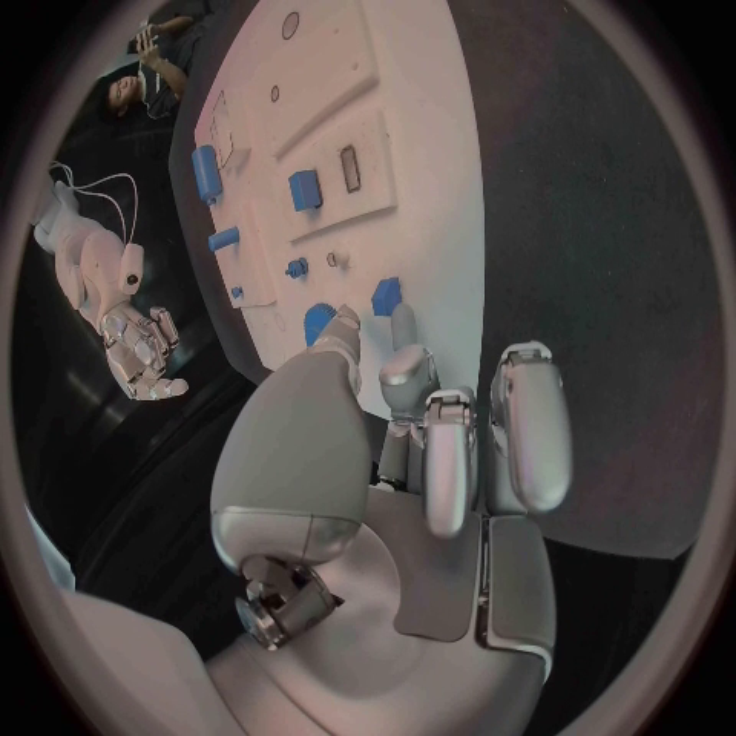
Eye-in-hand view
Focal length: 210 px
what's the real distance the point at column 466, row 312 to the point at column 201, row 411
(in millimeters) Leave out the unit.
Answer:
1243
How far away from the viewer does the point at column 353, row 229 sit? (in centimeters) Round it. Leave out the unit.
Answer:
14
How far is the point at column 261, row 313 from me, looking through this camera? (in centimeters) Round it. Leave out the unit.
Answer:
30
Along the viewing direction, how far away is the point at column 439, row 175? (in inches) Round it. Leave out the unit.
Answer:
4
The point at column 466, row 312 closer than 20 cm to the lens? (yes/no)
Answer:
Yes.
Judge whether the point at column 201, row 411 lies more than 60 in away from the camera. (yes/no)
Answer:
No.
